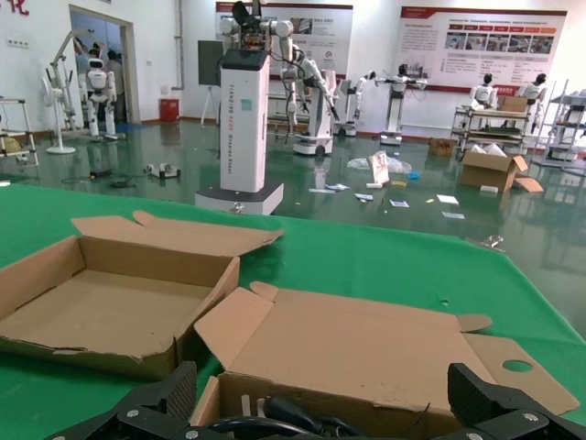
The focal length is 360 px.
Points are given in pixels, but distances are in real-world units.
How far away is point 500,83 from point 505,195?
3085 mm

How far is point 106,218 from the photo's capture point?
0.631 metres

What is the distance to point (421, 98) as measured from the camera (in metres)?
6.427

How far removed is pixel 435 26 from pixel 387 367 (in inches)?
279.64

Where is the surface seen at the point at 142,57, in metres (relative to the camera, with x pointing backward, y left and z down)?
(-6.429, 2.759, -2.979)

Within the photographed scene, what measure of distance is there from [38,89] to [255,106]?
4198mm

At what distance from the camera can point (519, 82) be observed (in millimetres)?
5985

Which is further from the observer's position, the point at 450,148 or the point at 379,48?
the point at 379,48

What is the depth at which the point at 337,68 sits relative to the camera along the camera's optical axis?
6637 millimetres

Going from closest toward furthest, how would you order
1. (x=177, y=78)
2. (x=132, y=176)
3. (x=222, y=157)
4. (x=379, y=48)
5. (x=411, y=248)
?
(x=411, y=248) → (x=222, y=157) → (x=132, y=176) → (x=379, y=48) → (x=177, y=78)

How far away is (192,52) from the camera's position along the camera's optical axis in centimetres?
691.4

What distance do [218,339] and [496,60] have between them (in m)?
7.231

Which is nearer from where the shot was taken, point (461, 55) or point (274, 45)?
point (274, 45)

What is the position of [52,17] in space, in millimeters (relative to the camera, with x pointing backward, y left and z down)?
(-4961, 3389, -2855)

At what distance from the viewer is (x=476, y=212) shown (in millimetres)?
3435

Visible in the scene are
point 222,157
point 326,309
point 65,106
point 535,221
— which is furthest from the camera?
point 65,106

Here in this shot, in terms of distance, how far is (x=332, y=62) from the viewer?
662.4cm

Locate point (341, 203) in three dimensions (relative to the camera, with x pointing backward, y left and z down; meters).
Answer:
(-3.445, -0.441, -0.175)

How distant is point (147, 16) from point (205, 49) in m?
1.098

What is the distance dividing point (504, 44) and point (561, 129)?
67.99 inches

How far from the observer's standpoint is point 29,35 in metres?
4.689

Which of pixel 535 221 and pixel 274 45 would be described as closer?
pixel 274 45

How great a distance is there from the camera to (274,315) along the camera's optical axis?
16.47 inches
